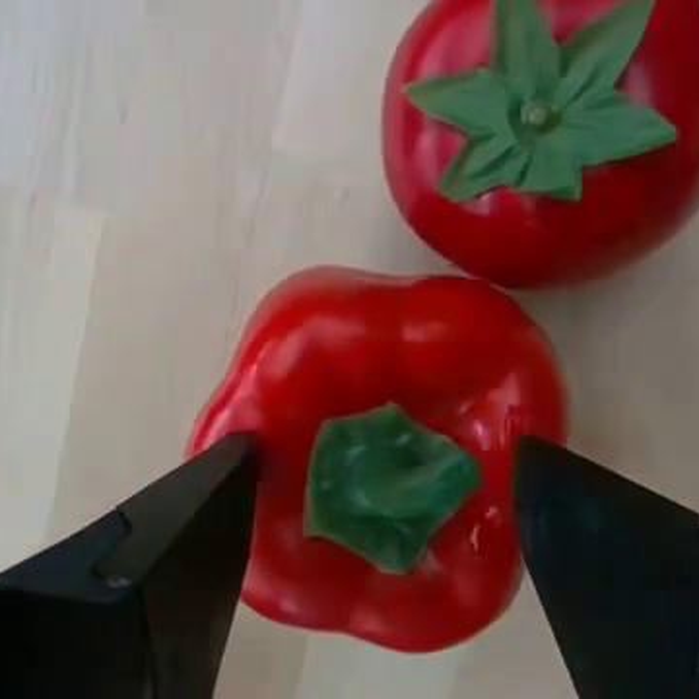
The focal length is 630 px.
After mirroring the image top-to-bottom, is the red tomato at x=558, y=127 on the right or left side?
Answer: right
If air were blown at the red tomato at x=558, y=127 from the outside inward toward the photo's middle, which way would the red tomato at x=558, y=127 be pushed, right or left?
Answer: left
